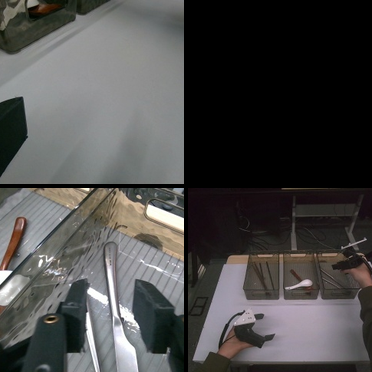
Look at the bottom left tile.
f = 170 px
Query: Quick sanity check: the spot at (42, 310) more than 40cm out from the camera?
Result: No
Query: I'm wondering how far the steel utensil handle seen at (115, 310) is from the spot at (44, 325). [centimeters]
Result: ~13.7cm
Query: camera distance: the spot at (26, 303) less than the steel utensil handle seen at (115, 310)?
Result: Yes
Query: how far away is the spot at (42, 310) from the spot at (51, 282)
[centimeters]
Result: ~3.7cm
Query: distance camera the spot at (44, 325)
[centimeters]
Result: ~6.7cm
Query: How much is the distance from the spot at (80, 204) to the spot at (26, 303)? [centimeters]
Result: ~11.2cm
Query: Estimate how far from the lens the spot at (160, 331) is. [centimeters]
Result: ~7.3cm
